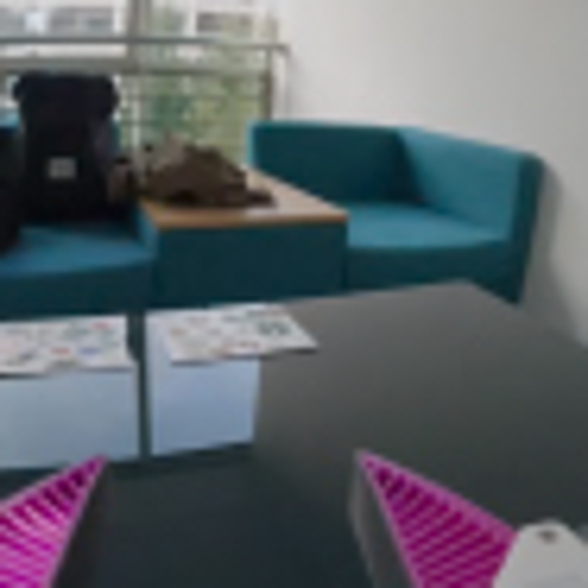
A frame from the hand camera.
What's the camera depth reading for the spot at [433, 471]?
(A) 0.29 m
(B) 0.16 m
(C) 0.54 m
C
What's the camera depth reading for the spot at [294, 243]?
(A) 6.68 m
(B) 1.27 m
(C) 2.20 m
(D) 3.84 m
B
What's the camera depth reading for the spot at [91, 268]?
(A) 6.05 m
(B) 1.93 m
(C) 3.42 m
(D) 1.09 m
D
